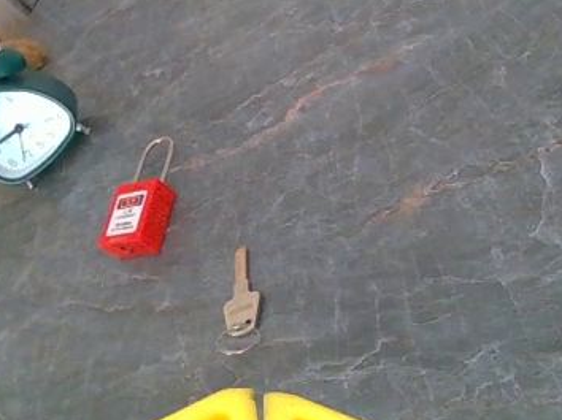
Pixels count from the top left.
**Next, the distance between the spot at (310,32) and the spot at (40,84). Answer in centimetres. Number only.**
21.8

**Depth to the spot at (310,32), please. Answer in centimetres. Number only.**
41.7

**What's the as-the-crow-flies distance from the spot at (448,267) to the spot at (173,35)? Answer in centimetres. Number only.**
33.7

**Compare the depth of the spot at (448,267) and the spot at (40,84); which is closer to the camera?**
spot at (448,267)

**depth of the spot at (324,284)
Answer in centimetres. Number only.**
31.1

**Relative to the camera, is the spot at (550,72) farther off than the spot at (173,35)? True or false?**
false

